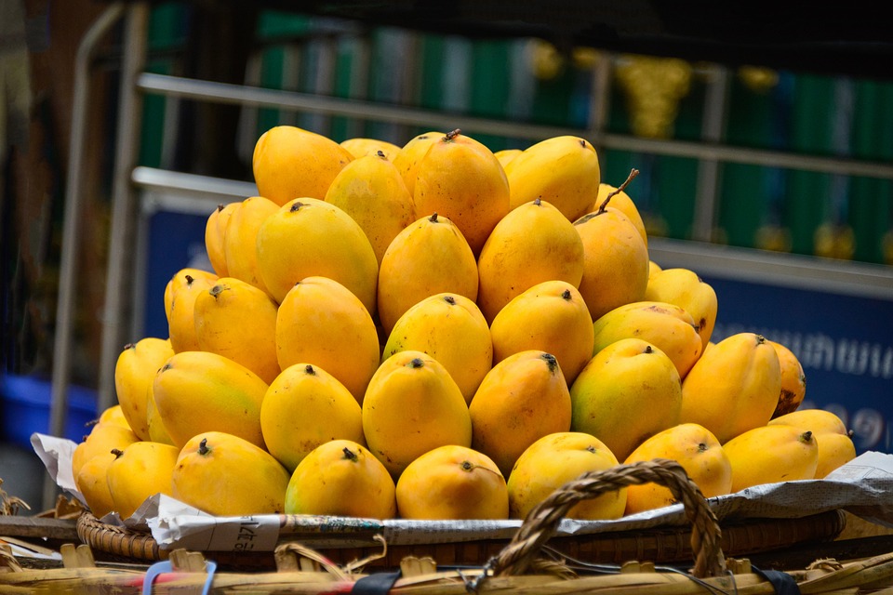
Relative to the camera, the stacked fruit pyramid sits at a depth of one hundred eleven centimetres.
Comparing how far the basket handle and the ripe yellow mango @ 527,255 are from the camera, the nearer is the basket handle.
The photo places the point at 494,336 at a depth of one hundred sixteen centimetres.
The point at 441,232 lies at roughly one hundred sixteen centimetres from the camera.
The yellow mango @ 327,333 has a depth from the camera of one hundred twelve centimetres.
